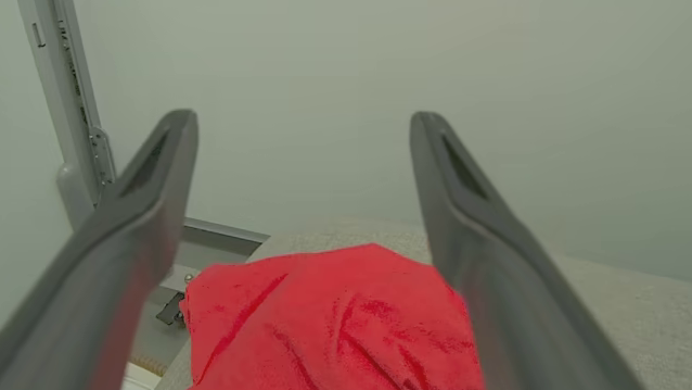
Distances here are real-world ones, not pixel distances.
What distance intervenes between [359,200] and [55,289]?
2.448 feet

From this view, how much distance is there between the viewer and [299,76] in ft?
2.347

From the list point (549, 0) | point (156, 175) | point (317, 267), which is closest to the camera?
point (156, 175)

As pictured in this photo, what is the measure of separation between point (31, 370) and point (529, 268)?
0.204 ft

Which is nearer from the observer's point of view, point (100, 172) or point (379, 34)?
point (379, 34)

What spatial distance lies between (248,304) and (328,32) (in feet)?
1.344

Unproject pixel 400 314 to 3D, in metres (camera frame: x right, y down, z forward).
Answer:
(0.032, 0.070, 0.336)

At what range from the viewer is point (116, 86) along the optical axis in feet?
2.695

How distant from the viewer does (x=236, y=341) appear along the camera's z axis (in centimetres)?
35.3

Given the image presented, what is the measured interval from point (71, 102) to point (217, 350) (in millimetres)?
560

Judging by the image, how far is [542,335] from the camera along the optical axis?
0.069 m

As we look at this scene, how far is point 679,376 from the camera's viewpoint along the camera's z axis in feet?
1.212

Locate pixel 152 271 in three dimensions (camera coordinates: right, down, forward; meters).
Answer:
(-0.030, 0.012, 0.081)

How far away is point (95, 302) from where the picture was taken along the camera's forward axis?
66 mm

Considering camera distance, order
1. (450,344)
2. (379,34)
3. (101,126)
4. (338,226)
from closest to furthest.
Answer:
(450,344) → (338,226) → (379,34) → (101,126)

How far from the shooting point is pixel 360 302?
1.124 feet

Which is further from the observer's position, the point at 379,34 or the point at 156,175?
the point at 379,34

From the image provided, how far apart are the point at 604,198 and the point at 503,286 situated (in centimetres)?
69.0

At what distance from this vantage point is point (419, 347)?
0.325 meters

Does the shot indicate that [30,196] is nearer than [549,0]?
No

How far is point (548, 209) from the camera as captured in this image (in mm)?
729

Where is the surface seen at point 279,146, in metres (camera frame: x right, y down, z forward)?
(-0.101, -0.074, 0.794)

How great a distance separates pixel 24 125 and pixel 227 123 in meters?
0.286
